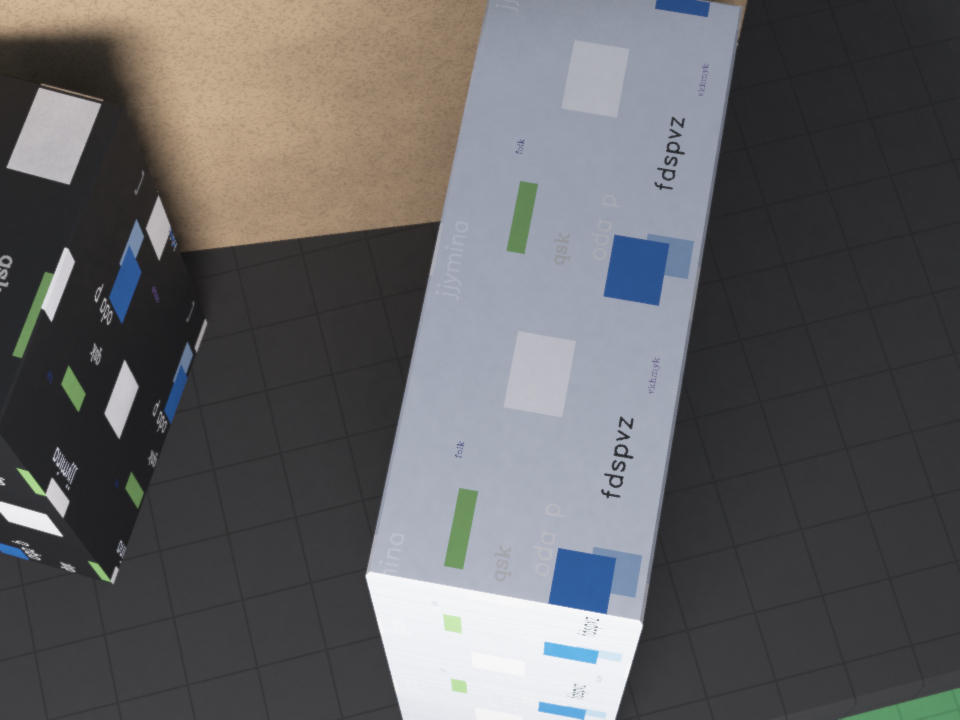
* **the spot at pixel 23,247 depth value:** 55 cm
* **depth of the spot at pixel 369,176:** 69 cm
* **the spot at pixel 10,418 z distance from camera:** 54 cm
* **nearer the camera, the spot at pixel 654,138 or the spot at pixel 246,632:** the spot at pixel 654,138
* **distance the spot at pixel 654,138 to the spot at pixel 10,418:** 18 cm
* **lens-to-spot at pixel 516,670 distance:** 54 cm
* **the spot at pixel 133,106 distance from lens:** 62 cm
